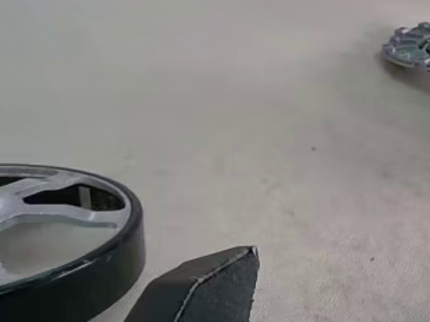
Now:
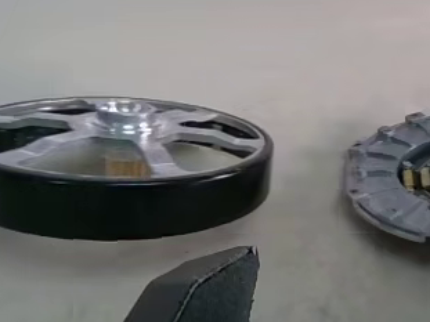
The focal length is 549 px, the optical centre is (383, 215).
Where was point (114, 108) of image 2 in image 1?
out of view
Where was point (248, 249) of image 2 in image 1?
on the gripper
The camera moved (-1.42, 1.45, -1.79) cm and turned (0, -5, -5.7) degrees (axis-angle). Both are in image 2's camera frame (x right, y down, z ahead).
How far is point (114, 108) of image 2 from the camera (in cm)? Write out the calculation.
In image 1: out of view, so can't triangulate
Depth: about 15.2 cm
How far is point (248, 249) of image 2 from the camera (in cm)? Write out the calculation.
In image 1: it moves with the camera, so can't triangulate
Depth: about 10.2 cm
